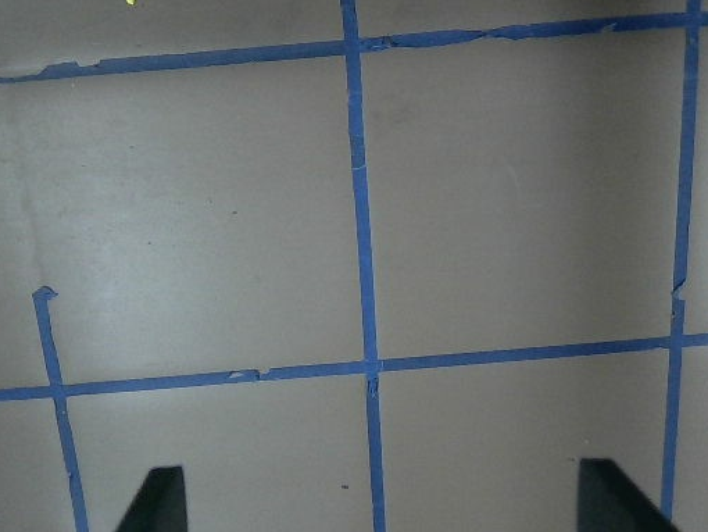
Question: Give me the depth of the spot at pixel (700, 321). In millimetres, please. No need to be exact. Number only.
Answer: 513

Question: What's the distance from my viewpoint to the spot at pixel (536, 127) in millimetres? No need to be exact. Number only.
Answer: 465

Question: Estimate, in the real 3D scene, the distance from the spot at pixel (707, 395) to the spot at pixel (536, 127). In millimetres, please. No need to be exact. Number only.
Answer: 264

